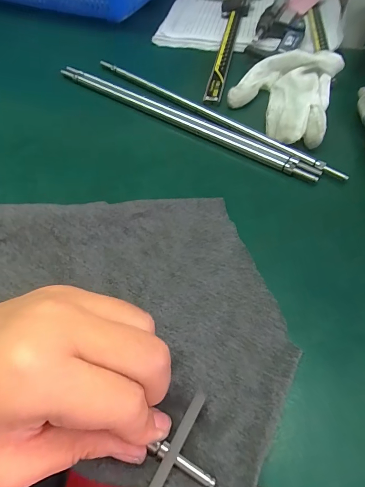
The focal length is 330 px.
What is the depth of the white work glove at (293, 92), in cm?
29.8
